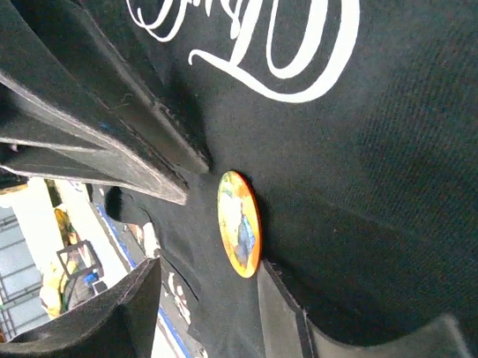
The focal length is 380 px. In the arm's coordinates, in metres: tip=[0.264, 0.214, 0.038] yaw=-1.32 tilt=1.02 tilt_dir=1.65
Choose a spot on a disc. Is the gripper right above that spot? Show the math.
Disc: pixel (237, 217)
Where the gripper would land: (240, 248)
Gap right in the picture ~ -0.005 m
Gap up in the picture ~ 0.013 m
Picture right, in the arm's axes = (cos(yaw), sin(yaw)) = (cos(-1.32), sin(-1.32)) = (0.248, -0.969)
Picture up, in the arm's axes = (-sin(yaw), cos(yaw)) = (0.969, 0.248)
Move = gap right * picture right + gap up * picture up = -0.005 * (0.248, -0.969) + 0.013 * (0.969, 0.248) = (0.011, 0.008) m
New position = tip + move = (0.264, 0.214) + (0.011, 0.008) = (0.275, 0.222) m
Distance to move = sqrt(0.011**2 + 0.008**2) = 0.014 m
Lined up (within 0.02 m)? 0.014 < 0.02, so yes
